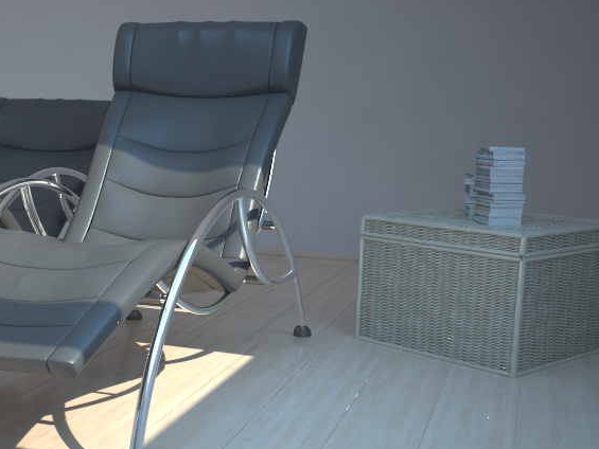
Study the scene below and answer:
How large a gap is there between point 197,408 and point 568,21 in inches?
145

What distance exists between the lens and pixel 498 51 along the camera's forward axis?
5669 mm

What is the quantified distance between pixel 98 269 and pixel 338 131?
368 centimetres

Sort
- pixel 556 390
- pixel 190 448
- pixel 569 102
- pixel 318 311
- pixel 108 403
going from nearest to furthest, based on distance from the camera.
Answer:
pixel 190 448, pixel 108 403, pixel 556 390, pixel 318 311, pixel 569 102

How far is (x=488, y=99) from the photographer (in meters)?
5.71

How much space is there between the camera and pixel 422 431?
9.01 ft

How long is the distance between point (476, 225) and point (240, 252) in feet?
3.26

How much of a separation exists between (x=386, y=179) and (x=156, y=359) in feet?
12.3

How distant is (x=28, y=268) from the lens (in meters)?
2.48

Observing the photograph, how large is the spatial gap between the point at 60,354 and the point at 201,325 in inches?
76.3

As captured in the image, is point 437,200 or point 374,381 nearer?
point 374,381

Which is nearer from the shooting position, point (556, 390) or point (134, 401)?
point (134, 401)

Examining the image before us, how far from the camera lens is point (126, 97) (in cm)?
366

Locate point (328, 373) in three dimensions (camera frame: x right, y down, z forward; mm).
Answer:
(101, 528, 3328)

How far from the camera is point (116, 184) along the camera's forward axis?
343cm

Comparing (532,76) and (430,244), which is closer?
(430,244)

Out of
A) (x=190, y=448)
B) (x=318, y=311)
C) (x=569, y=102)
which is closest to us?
(x=190, y=448)

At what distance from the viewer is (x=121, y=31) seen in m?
3.70

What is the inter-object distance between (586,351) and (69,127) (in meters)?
2.48

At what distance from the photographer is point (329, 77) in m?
5.92

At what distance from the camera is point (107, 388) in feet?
9.92

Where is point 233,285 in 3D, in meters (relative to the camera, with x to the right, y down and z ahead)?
(-0.21, 0.20, 3.03)

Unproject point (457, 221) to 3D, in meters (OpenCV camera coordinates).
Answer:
(0.61, -0.01, 3.71)
